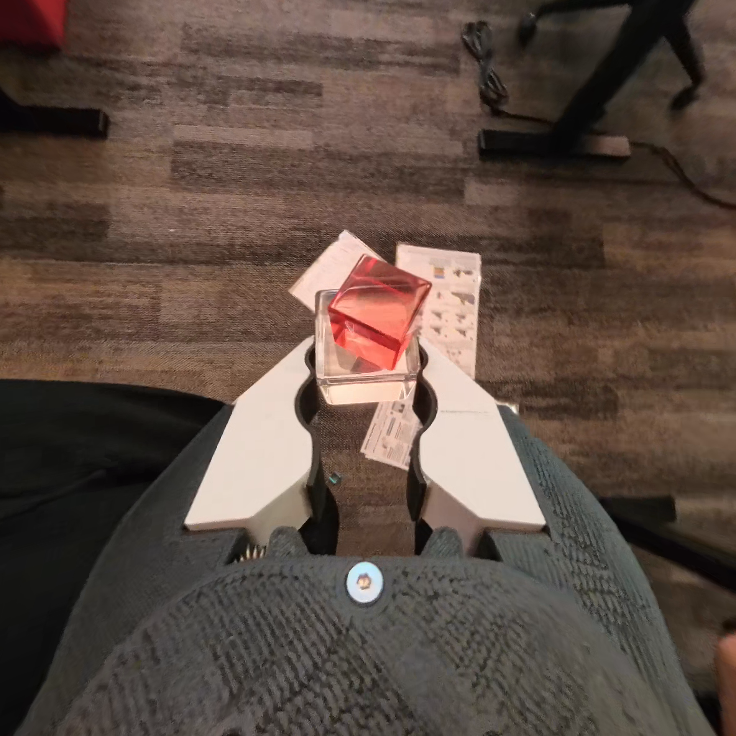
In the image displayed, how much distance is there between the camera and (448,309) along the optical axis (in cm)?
104.1

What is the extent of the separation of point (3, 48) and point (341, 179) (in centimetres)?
120.8

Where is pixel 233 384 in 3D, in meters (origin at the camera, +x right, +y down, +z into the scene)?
(-0.420, 0.051, 0.965)

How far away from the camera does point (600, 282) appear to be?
1091mm

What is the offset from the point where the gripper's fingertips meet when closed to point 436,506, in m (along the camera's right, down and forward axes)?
(0.016, 0.045, -0.083)

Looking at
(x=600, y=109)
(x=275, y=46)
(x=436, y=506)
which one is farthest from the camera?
(x=275, y=46)

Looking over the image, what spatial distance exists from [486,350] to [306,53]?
1244 millimetres

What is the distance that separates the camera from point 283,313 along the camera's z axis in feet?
3.285

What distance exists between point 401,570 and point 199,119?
1460 mm

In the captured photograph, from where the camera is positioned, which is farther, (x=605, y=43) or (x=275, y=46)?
(x=605, y=43)

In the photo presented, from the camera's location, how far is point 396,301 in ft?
0.305

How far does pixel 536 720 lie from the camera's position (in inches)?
1.48

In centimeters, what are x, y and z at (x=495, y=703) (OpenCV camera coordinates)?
(1.6, 4.2, 3.9)

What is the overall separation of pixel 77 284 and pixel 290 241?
0.674 metres

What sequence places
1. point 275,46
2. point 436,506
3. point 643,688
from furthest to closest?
point 275,46
point 436,506
point 643,688

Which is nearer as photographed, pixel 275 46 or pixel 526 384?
pixel 526 384

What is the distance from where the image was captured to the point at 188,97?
41.85 inches

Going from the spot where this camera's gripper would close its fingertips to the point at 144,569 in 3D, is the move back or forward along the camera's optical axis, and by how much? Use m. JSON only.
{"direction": "back", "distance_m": 0.098}

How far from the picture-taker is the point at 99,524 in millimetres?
246

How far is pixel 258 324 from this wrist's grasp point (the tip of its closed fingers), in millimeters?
918

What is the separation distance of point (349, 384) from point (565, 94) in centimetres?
167.0

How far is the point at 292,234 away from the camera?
1033 mm

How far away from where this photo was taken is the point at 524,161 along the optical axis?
1.126m

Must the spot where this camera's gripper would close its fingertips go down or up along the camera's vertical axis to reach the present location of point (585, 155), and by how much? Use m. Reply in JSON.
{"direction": "up", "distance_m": 0.754}

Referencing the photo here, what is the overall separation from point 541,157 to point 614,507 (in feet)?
4.043

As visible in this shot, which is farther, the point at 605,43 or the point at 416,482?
the point at 605,43

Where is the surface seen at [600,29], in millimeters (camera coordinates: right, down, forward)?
(920, -1336, 1219)
